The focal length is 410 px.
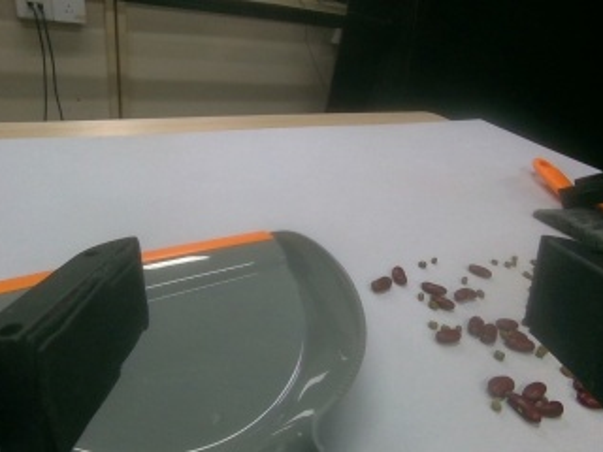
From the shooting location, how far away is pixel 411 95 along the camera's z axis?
4.646ft

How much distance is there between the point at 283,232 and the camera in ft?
0.87

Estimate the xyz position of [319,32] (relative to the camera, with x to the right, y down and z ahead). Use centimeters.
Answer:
(7.3, -79.3, 167.0)

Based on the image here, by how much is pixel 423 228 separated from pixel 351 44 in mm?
1412

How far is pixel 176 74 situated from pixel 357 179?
4.195ft

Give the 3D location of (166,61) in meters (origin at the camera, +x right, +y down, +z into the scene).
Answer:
(-0.473, -0.579, 1.417)

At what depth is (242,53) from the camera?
5.075ft

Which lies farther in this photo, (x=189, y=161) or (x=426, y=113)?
(x=426, y=113)

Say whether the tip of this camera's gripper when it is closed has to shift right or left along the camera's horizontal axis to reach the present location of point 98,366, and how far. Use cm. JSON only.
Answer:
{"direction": "left", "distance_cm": 4.4}

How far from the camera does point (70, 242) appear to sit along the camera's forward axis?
0.788 ft

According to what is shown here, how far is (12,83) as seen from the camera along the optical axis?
3.779 ft

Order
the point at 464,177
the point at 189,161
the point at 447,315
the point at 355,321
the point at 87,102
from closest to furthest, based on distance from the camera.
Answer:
the point at 355,321 < the point at 447,315 < the point at 189,161 < the point at 464,177 < the point at 87,102

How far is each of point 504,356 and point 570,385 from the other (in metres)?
0.04

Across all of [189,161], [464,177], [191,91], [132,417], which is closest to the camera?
[132,417]

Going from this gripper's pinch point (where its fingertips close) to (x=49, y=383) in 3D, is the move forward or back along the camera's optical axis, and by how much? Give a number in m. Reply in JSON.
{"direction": "back", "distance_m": 0.056}

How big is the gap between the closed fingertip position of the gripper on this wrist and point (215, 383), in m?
0.10

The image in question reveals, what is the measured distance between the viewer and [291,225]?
0.991 feet

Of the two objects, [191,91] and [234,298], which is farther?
[191,91]

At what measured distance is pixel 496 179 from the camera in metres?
0.46

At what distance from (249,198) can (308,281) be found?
115 millimetres

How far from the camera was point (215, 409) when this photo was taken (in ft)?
0.55

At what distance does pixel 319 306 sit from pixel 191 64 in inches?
57.46

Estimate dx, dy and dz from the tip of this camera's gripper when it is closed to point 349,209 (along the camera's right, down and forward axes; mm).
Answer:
(31, -20, 225)

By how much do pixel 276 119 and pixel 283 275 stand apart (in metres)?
0.37

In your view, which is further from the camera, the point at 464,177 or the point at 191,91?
the point at 191,91

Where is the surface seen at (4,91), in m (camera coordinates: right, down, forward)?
(-0.856, -0.389, 1.151)

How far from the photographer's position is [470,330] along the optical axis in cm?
23.8
